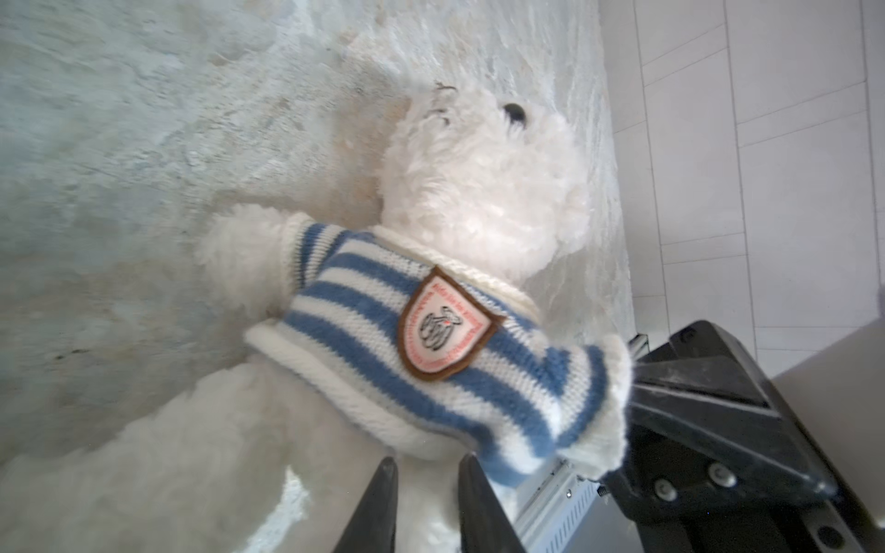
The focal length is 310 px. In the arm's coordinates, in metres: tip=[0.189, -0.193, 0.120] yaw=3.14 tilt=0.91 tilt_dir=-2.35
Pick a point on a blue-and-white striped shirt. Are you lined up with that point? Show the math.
Blue-and-white striped shirt: at (432, 374)
Going straight down, the gripper lands at: (291, 411)
Error right in the picture ≈ 0.008 m
Error up in the picture ≈ 0.027 m
Picture right, in the arm's axes = (cos(yaw), sin(yaw)) = (cos(3.14), sin(3.14)) = (-1.000, 0.002)
Picture up, in the arm's axes = (-sin(yaw), cos(yaw)) = (-0.002, -1.000)
Move = error right * picture right + error up * picture up = 0.008 * (-1.000, 0.002) + 0.027 * (-0.002, -1.000) = (-0.008, -0.027) m
Goal = tip + move = (0.189, -0.193) + (-0.008, -0.027) = (0.181, -0.220) m
Distance to move = sqrt((-0.008)^2 + (-0.027)^2) = 0.028 m
Lined up (within 0.02 m)? 0.028 >= 0.02, so no
